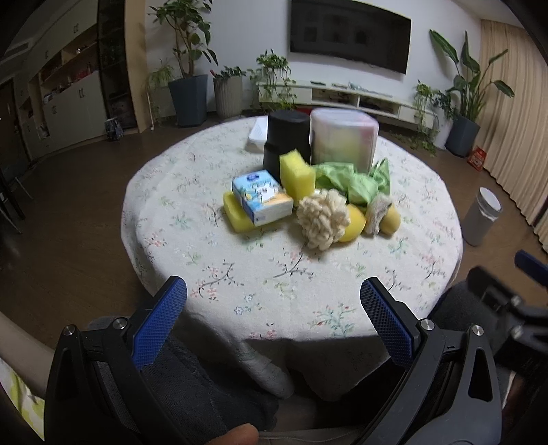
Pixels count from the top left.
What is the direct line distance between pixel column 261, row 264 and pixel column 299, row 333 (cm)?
9.2 centimeters
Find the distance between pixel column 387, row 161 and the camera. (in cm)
32.1 centimeters
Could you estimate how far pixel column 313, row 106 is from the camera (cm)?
195.1 centimeters
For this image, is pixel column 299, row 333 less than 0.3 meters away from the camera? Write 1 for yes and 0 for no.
1
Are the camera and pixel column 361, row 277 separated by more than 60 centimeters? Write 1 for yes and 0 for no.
0
